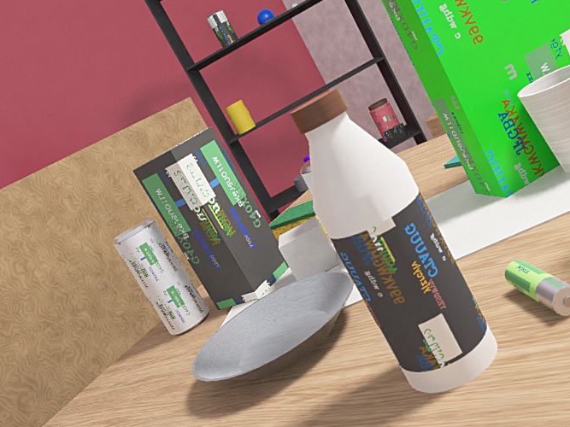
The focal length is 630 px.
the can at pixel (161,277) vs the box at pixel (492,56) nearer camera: box
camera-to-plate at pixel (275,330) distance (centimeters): 57.4
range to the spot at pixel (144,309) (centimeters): 102.1
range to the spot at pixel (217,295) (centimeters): 73.2
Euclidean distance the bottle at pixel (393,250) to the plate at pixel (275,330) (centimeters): 25.9
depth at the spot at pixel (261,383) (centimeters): 49.9
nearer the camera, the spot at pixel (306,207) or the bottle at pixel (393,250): bottle at pixel (393,250)
